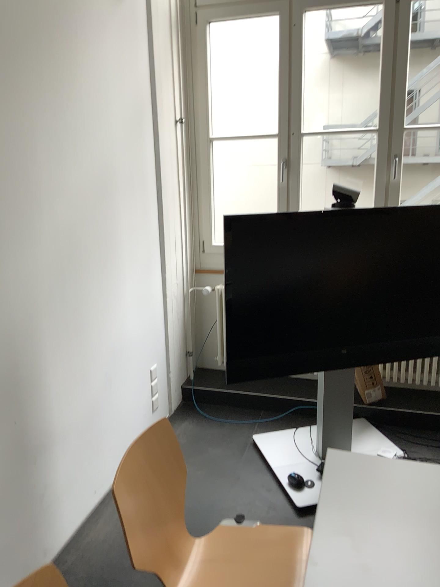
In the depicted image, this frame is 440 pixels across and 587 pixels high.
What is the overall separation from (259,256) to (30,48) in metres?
1.26

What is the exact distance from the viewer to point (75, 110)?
208 cm

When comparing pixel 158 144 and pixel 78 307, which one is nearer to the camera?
pixel 78 307

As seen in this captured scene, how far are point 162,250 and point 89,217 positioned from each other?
86 centimetres

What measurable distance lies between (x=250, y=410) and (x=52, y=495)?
1.50 m

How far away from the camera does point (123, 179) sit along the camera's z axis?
2.54m

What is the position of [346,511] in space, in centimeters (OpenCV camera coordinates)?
(33, 58, 126)

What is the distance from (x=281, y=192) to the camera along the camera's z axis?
3299 millimetres

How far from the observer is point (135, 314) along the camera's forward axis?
2.74 m

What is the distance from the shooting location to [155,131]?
2885 millimetres

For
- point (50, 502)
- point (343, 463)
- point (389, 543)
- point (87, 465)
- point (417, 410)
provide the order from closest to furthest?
point (389, 543) → point (343, 463) → point (50, 502) → point (87, 465) → point (417, 410)

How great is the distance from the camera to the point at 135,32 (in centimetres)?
254

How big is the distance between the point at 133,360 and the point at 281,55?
6.82 ft

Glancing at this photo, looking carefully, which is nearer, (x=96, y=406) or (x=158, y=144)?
(x=96, y=406)

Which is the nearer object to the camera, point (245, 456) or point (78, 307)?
point (78, 307)

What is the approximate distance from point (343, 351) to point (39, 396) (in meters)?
1.52

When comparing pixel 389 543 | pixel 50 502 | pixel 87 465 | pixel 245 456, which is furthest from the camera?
pixel 245 456

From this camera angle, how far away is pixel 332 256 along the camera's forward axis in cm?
244

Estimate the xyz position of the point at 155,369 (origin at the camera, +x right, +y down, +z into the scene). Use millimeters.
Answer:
(-386, 501, 2980)

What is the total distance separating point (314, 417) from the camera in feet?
10.2

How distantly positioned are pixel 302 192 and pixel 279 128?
0.44 meters

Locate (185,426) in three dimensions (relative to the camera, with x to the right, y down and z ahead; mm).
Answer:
(-211, 881, 3084)

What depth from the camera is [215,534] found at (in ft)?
5.30
